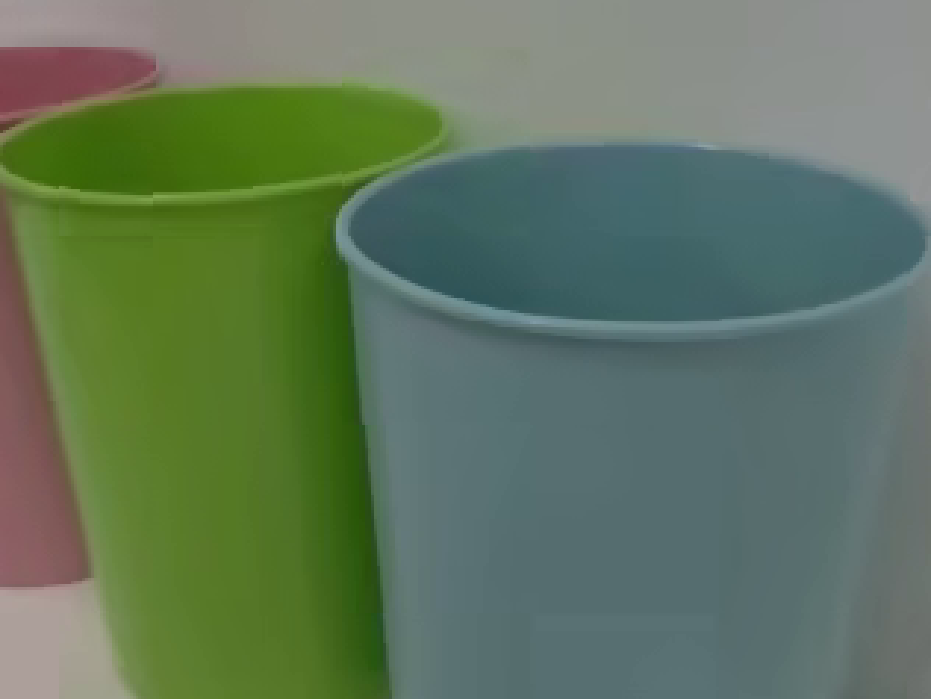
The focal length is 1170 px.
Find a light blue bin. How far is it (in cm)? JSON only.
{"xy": [623, 544], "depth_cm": 28.8}
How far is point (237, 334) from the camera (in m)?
0.374
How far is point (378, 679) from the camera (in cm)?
46.5
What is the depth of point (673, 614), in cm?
29.9
